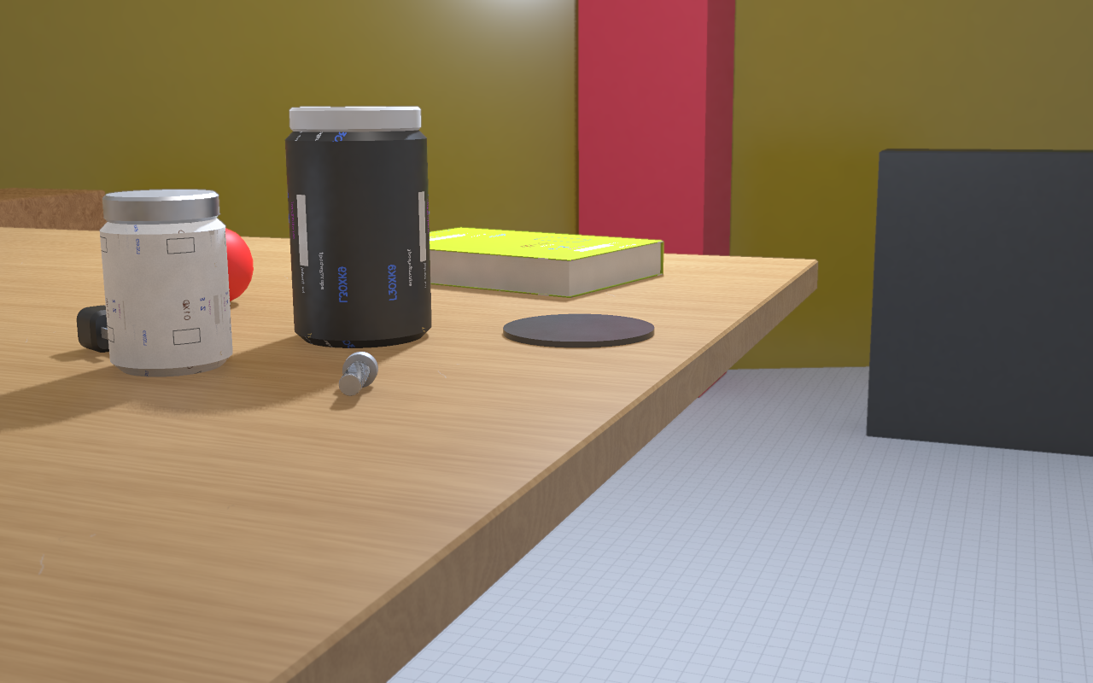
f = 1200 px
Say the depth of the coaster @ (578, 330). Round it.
Approximately 31 inches
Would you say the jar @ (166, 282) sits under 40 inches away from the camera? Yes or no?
Yes
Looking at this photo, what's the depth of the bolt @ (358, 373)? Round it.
Approximately 24 inches
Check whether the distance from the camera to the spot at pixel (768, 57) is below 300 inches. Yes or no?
Yes
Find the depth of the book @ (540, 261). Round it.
Approximately 38 inches
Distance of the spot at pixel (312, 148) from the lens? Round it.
Approximately 29 inches
